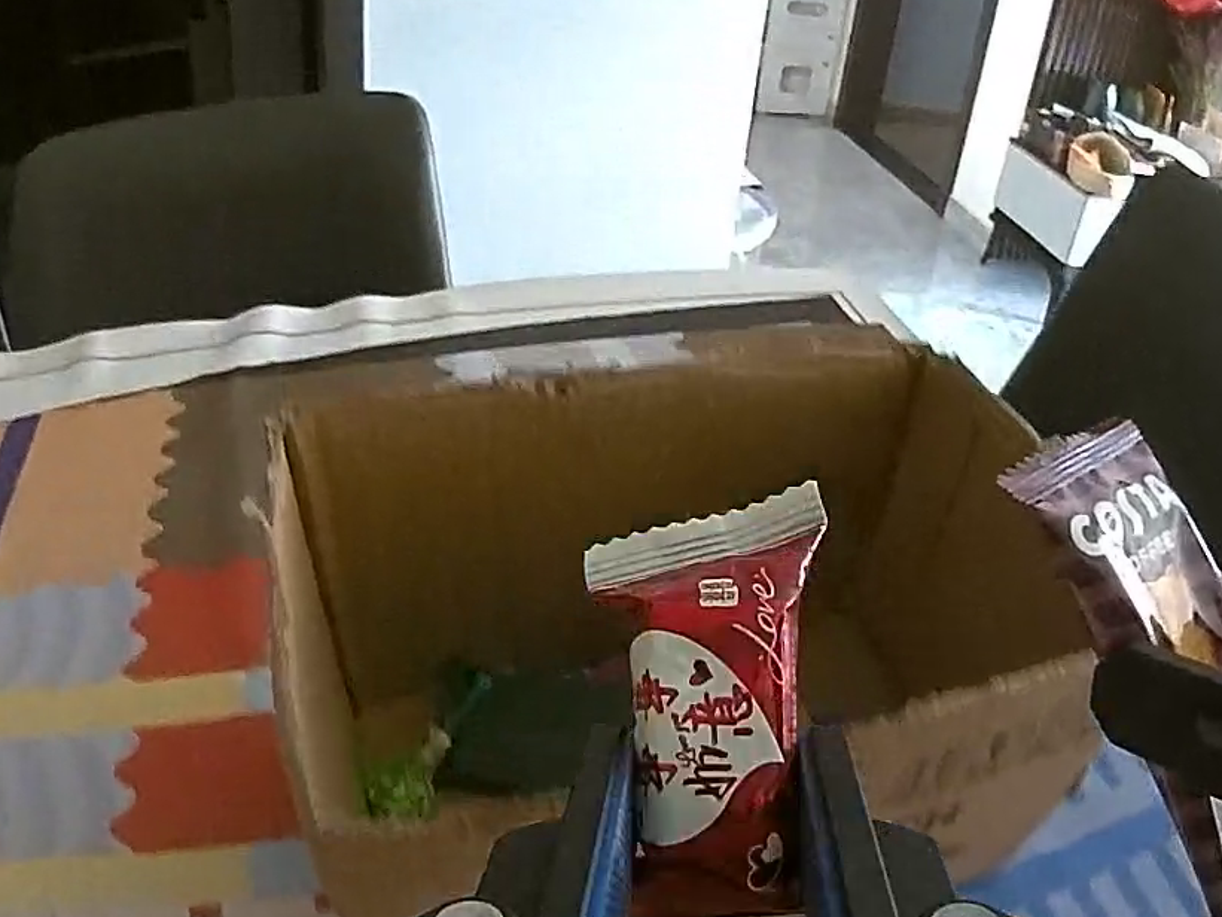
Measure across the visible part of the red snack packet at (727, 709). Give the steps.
Real span ≈ 5.3 cm
Endpoints: (701, 518), (755, 913)
Span in pixels = sqrt((755 - 701)^2 + (913 - 518)^2) = 399 px
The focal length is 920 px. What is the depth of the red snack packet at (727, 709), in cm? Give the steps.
Depth = focal length * real span / span in pixels = 920 * 5.3 / 399 = 12.2 cm
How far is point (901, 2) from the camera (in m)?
3.095
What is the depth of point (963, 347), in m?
2.172
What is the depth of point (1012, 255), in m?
2.509
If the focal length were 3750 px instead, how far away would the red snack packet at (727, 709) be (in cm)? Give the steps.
Depth = focal length * real span / span in pixels = 3750 * 5.3 / 399 = 49.8 cm
